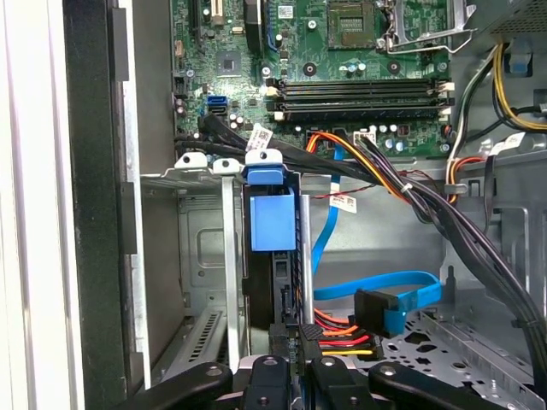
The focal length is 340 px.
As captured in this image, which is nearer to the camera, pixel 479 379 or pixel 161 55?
pixel 479 379

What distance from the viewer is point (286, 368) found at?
109mm

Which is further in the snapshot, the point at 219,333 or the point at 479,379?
the point at 219,333

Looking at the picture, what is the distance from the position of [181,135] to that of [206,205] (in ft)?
0.223

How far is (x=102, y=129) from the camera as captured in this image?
14.3 cm

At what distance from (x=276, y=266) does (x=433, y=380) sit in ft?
0.277

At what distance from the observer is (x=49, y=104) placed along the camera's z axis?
31.6cm

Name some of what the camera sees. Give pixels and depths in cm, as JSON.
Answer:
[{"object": "disk", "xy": [270, 225], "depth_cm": 16.1}, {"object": "silver drive cage", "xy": [230, 256], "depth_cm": 16.4}]

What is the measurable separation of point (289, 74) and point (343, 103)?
0.054 metres

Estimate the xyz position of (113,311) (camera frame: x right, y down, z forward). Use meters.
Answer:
(-0.069, 0.044, 0.145)

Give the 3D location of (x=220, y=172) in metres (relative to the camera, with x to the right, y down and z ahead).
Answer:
(-0.024, -0.017, 0.160)

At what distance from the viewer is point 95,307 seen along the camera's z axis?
14.5 centimetres

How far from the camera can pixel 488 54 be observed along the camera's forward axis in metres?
0.306

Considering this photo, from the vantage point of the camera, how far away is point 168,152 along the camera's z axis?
268 millimetres

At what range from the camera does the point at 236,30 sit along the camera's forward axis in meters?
0.295

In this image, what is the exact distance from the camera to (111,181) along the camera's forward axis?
143mm

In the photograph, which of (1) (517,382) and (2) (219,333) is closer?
(1) (517,382)

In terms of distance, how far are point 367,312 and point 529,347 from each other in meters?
0.138
